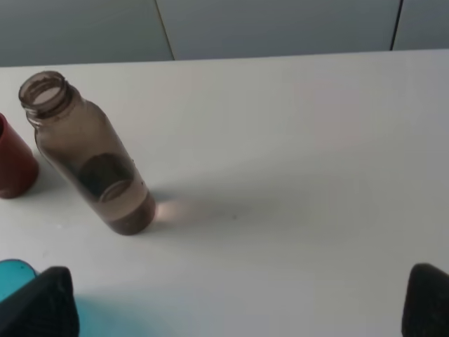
Query: From the wrist camera, does the teal cup show up left or right of the gripper?
Result: left
Query: From the wrist camera, does the bottle show up left or right of the gripper?
Result: left
Query: How much approach distance remains between the fingertips and the teal cup? [centimeters] Roughly is fine. Number only.
Result: 25
Query: How far forward must the end effector still travel before its fingertips come level with the bottle? [centimeters] Roughly is fine. Number only.
Result: 26
